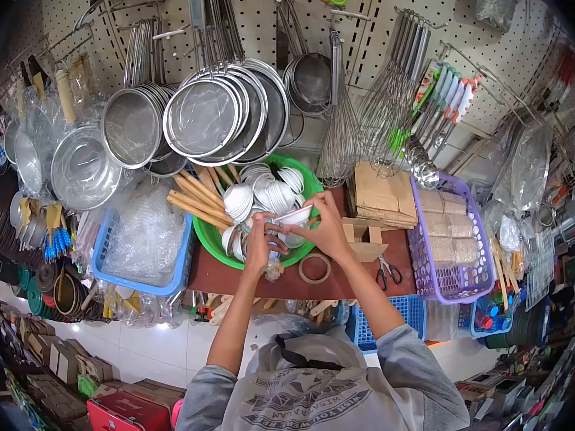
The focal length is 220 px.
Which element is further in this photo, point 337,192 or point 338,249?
point 337,192

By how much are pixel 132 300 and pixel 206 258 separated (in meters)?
0.552

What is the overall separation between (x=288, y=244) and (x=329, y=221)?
0.186 m

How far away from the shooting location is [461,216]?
62.0 centimetres

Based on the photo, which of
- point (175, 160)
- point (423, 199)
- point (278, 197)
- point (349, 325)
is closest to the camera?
point (175, 160)

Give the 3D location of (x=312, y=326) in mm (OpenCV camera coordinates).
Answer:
(110, 485, 878)

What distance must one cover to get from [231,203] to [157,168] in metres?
0.205

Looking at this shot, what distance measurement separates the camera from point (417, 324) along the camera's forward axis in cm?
92.1

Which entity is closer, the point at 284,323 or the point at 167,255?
the point at 167,255

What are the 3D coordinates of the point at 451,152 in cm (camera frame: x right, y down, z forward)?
(60.2, -23.0, 62.2)

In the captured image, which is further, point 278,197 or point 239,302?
point 278,197

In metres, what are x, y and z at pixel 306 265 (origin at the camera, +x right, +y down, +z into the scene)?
(0.056, 0.144, 0.634)

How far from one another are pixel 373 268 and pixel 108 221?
826 millimetres

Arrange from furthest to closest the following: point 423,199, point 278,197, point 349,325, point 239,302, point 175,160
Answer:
point 349,325, point 423,199, point 278,197, point 175,160, point 239,302

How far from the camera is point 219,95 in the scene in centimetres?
29.0

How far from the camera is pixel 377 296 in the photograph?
39.6cm

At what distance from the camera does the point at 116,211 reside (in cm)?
53.0

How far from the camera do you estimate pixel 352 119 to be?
18.31 inches

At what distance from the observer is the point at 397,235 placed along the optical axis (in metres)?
0.687

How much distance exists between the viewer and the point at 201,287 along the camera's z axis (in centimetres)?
59.7

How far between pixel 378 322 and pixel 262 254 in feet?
0.912

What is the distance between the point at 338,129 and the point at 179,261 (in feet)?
1.632

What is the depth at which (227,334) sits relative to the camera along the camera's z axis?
366 mm
